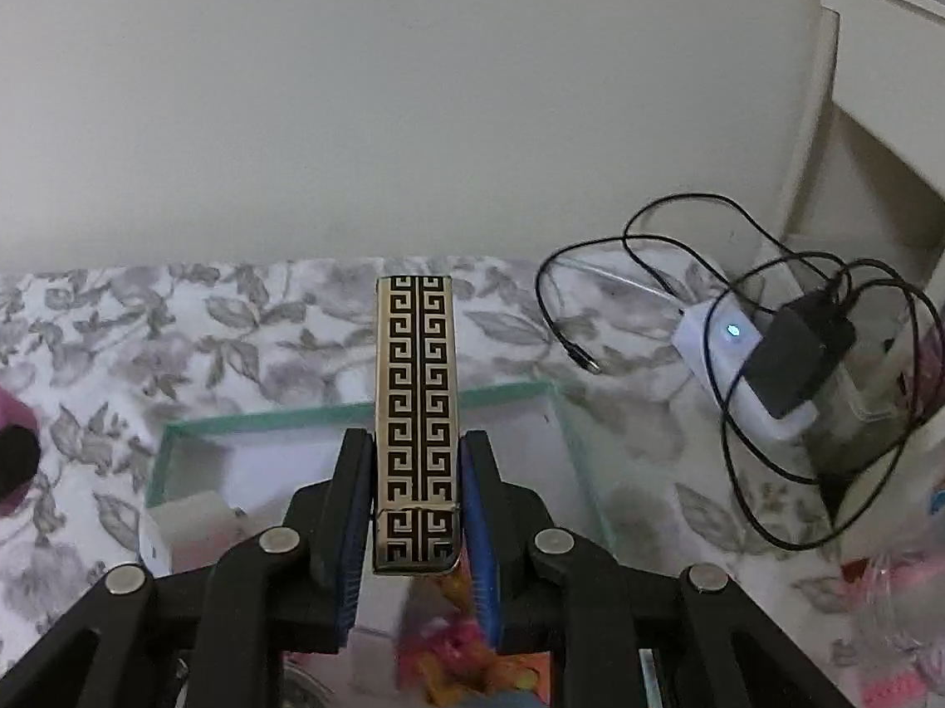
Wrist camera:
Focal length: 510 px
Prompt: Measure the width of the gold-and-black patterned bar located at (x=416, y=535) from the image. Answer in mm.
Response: 20 millimeters.

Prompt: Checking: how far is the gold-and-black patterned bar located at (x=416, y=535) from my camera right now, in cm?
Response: 10.6 centimeters.

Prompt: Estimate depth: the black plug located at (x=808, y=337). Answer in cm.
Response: 20.6 centimeters.

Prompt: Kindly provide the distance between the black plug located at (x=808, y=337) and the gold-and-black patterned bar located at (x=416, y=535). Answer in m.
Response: 0.232 meters.

